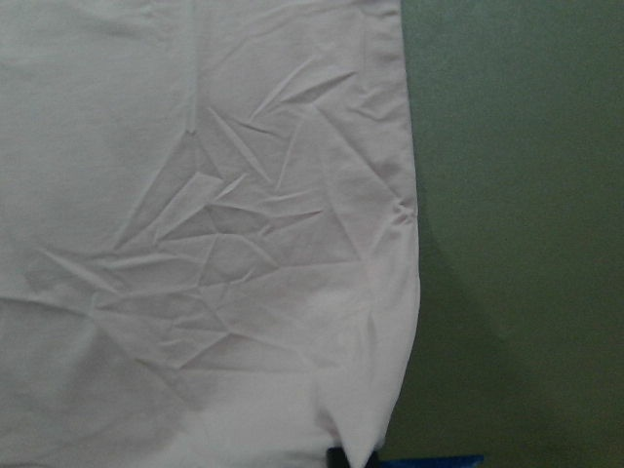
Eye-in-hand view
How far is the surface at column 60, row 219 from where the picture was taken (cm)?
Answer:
The camera is 24.0 cm from the surface at column 60, row 219.
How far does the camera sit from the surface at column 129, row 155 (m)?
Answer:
The surface at column 129, row 155 sits about 0.241 m away.
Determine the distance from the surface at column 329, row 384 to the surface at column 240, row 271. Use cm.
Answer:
approx 7.1 cm
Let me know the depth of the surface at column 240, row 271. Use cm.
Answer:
About 23.0 cm.
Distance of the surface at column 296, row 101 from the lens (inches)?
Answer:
Depth: 9.3 in.
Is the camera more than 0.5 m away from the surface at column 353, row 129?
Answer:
No
